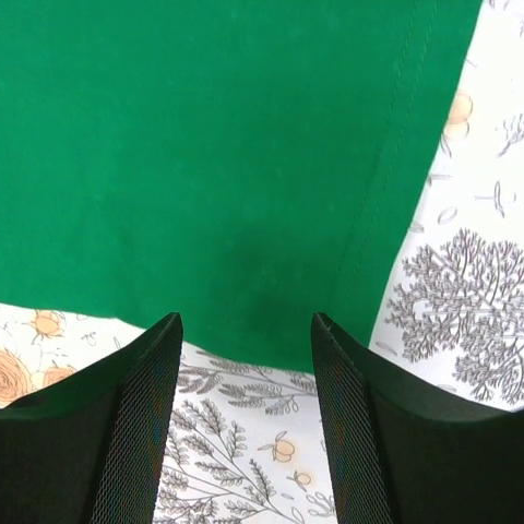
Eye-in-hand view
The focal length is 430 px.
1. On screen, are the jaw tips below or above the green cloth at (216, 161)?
Below.
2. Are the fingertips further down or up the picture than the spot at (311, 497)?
Up.
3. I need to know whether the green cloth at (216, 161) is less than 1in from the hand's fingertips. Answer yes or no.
No.
